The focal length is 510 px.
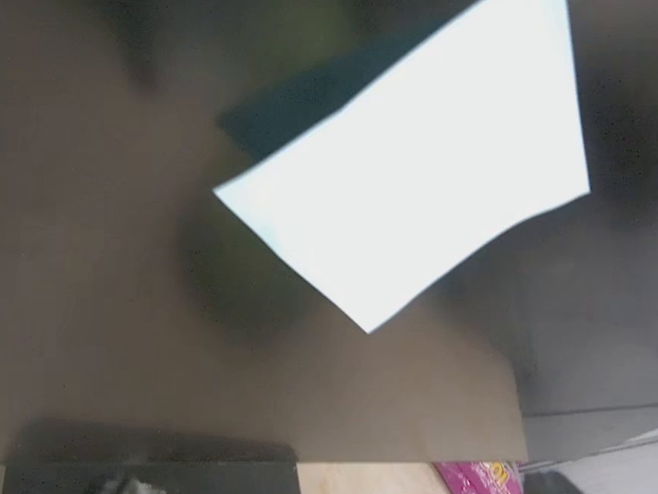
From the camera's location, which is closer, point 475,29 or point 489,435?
point 475,29

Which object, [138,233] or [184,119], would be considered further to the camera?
[138,233]

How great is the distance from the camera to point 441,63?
0.342ft

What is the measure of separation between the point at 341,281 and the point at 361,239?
2.0 cm

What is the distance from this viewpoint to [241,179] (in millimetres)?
122

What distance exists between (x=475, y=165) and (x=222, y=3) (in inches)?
2.95

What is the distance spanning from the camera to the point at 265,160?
0.387 feet

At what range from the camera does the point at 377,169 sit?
0.414ft

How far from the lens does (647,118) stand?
128 millimetres

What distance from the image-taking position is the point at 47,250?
0.132 meters

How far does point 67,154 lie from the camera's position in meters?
0.108

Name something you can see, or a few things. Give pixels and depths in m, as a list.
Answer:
- note (419, 155): 0.125 m

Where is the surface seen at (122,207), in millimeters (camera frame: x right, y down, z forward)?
(-52, -9, 124)

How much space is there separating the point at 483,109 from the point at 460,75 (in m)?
0.012

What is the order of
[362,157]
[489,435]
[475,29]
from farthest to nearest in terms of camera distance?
[489,435]
[362,157]
[475,29]

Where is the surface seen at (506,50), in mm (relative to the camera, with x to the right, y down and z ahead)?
(37, -39, 104)

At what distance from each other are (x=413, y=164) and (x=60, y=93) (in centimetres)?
8.1

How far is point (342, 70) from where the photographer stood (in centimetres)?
10.2
